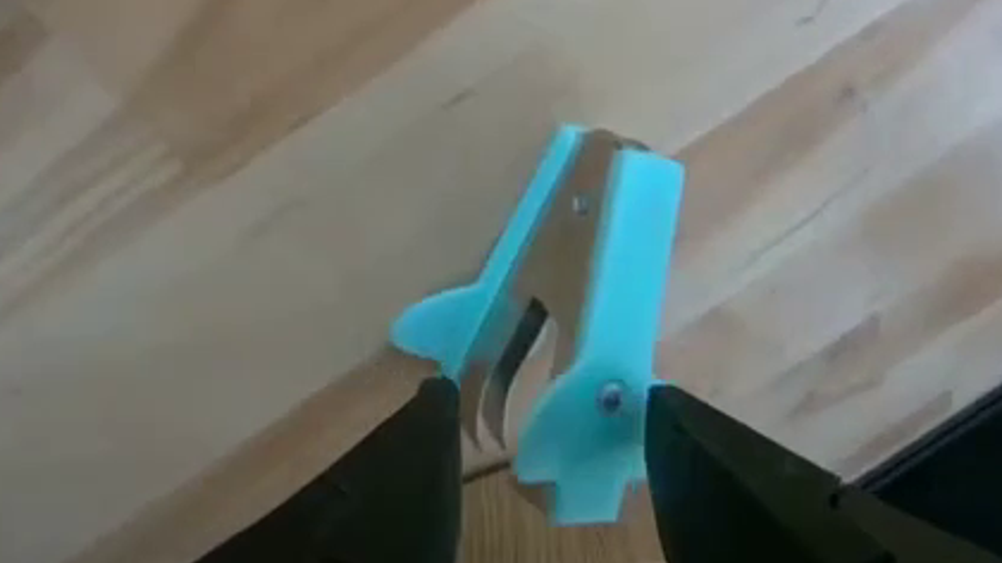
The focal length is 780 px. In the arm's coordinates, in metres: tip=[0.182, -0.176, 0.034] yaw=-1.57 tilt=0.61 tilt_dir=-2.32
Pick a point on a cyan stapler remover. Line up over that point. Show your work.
Cyan stapler remover: pixel (557, 332)
Where the gripper would land: (557, 416)
Gap right in the image ≈ 0.002 m
Gap up in the image ≈ 0.011 m
Image right, in the arm's axes = (cos(yaw), sin(yaw)) = (cos(-1.57), sin(-1.57)) = (0.001, -1.000)
Image up, in the arm's axes = (-sin(yaw), cos(yaw)) = (1.000, 0.001)
Move = gap right × image right + gap up × image up = 0.002 × (0.001, -1.000) + 0.011 × (1.000, 0.001) = (0.011, -0.002) m
Goal = tip + move = (0.182, -0.176) + (0.011, -0.002) = (0.193, -0.178) m
Distance to move = √(0.011² + (-0.002)²) = 0.011 m
Lined up before moving (within 0.02 m)? 0.011 < 0.02, so yes
